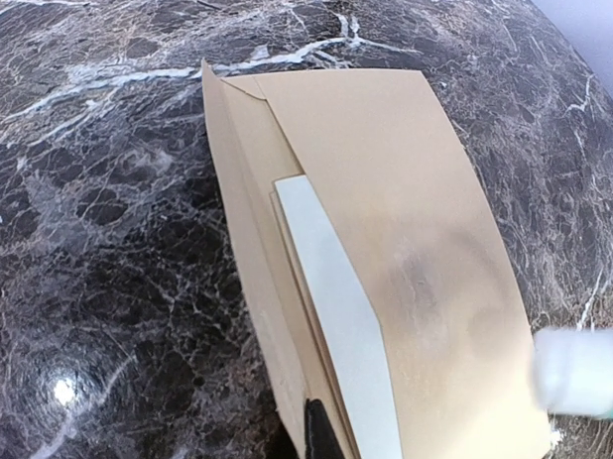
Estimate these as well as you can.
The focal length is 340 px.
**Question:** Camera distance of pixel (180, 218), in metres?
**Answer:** 0.116 metres

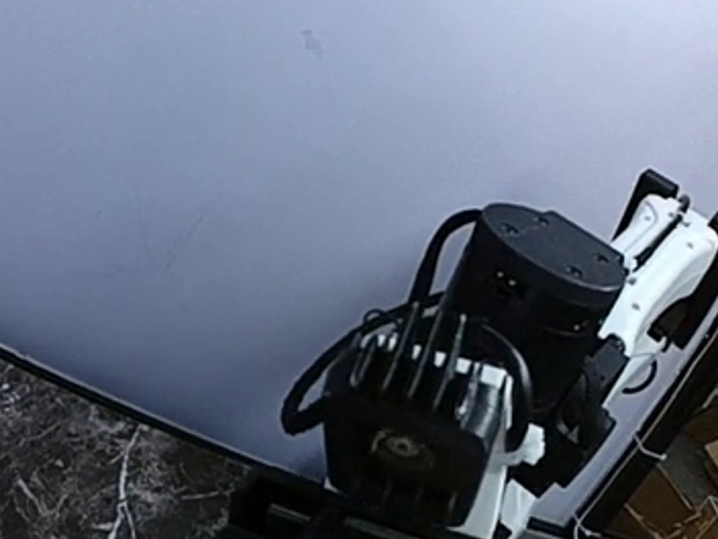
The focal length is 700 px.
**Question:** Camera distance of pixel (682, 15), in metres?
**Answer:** 0.578 metres

